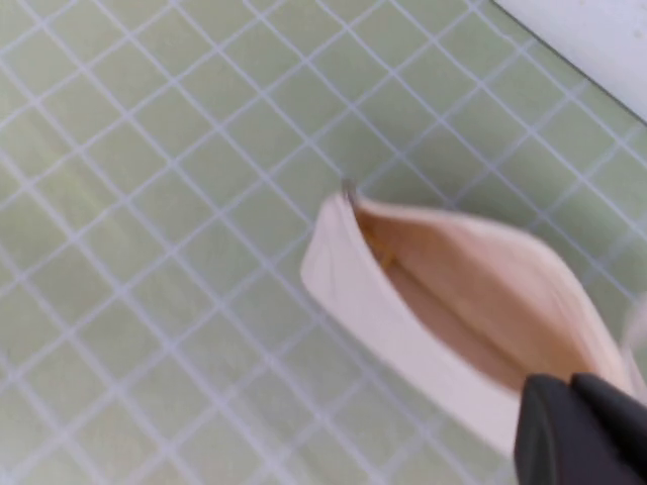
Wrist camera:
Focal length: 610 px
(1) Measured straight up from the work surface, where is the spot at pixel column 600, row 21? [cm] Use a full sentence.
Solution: Measured up from the work surface, the spot at pixel column 600, row 21 is at 3.7 centimetres.
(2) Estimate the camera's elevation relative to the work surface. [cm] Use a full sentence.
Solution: The camera is 39.5 centimetres above the work surface.
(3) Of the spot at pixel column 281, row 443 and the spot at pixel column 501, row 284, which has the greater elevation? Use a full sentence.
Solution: Of the spot at pixel column 281, row 443 and the spot at pixel column 501, row 284, the spot at pixel column 501, row 284 is higher.
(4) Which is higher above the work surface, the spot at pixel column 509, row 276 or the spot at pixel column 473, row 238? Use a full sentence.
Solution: Of the spot at pixel column 509, row 276 and the spot at pixel column 473, row 238, the spot at pixel column 473, row 238 is higher.
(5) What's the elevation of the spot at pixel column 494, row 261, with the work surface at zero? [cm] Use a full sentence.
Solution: Relative to the work surface, the height of the spot at pixel column 494, row 261 is 7.6 centimetres.
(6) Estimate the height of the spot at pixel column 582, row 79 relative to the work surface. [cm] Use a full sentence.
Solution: Relative to the work surface, the height of the spot at pixel column 582, row 79 is 0.0 centimetres.
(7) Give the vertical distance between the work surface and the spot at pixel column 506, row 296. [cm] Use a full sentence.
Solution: Measured up from the work surface, the spot at pixel column 506, row 296 is at 4.6 centimetres.
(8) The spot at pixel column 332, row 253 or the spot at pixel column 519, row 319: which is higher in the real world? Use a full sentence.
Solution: Of the spot at pixel column 332, row 253 and the spot at pixel column 519, row 319, the spot at pixel column 332, row 253 is higher.
